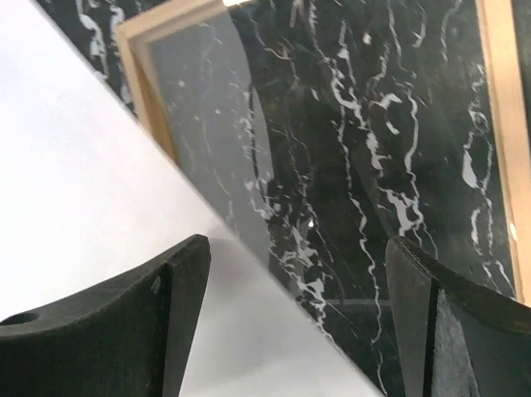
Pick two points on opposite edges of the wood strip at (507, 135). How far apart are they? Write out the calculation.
Actual size ≈ 2.0 cm
Edges: (495, 137), (527, 133)
Size in the image = √((527 − 495)² + (137 − 133)²) = 32 px
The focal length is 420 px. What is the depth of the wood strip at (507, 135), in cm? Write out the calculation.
Depth = focal length × actual size ÷ size in the image = 420 × 2.0 ÷ 32 = 26.2 cm
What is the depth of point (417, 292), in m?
0.105
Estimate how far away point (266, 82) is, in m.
0.357
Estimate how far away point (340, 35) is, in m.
0.316
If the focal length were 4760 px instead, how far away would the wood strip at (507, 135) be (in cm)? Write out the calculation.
Depth = focal length × actual size ÷ size in the image = 4760 × 2.0 ÷ 32 = 297.5 cm
